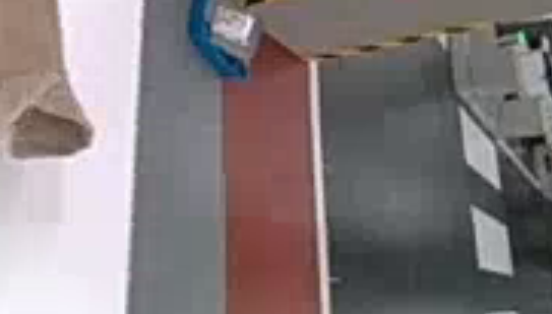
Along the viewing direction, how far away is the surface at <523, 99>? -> 27.2 feet
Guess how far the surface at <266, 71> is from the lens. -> 9.2 feet
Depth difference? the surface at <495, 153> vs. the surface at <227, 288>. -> 20.0 feet
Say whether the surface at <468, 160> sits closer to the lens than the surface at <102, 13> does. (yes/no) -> no
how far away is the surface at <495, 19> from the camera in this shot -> 9.2 feet
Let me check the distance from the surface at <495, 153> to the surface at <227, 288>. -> 21.9 feet
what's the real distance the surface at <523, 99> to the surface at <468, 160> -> 6.6 feet
